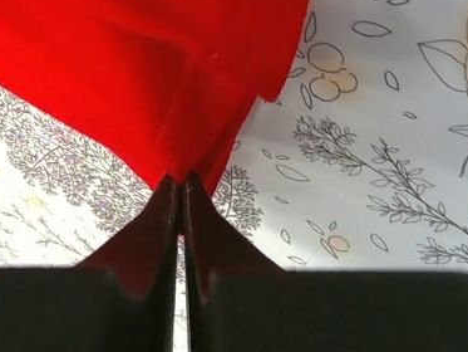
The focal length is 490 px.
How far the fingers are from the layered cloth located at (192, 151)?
10 millimeters
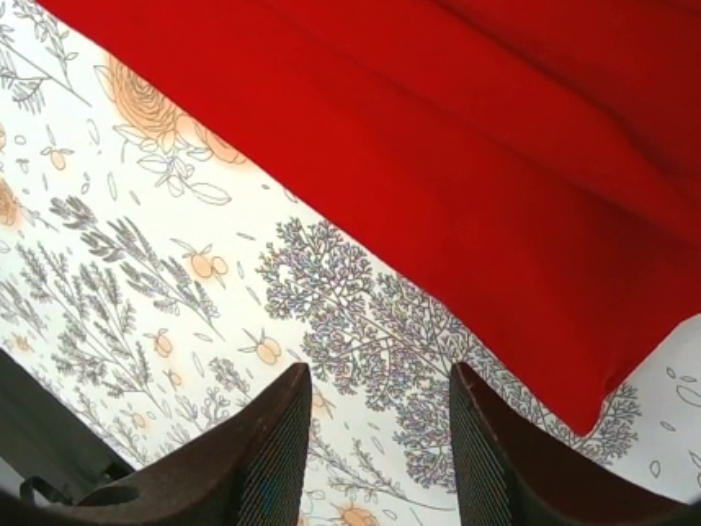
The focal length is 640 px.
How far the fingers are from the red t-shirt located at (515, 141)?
80 millimeters
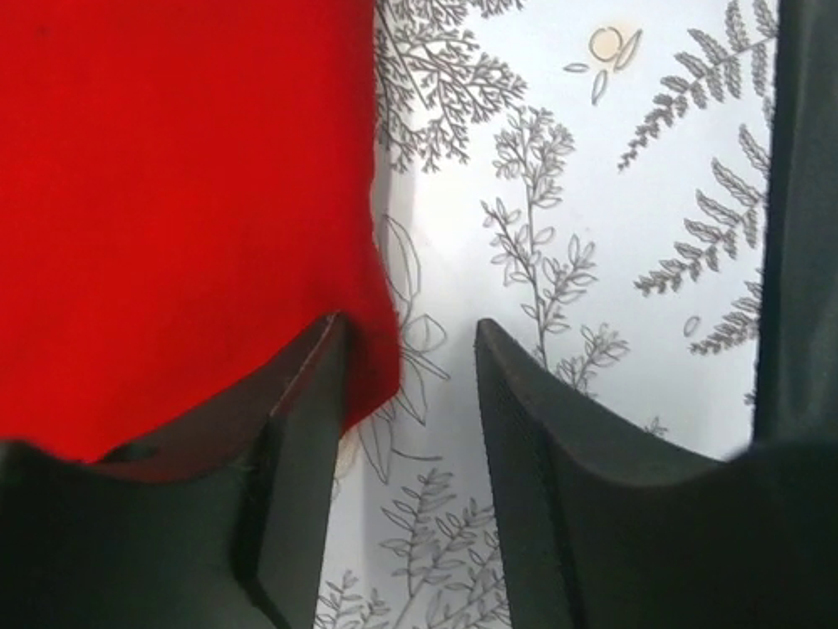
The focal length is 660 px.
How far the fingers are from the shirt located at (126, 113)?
79 millimeters
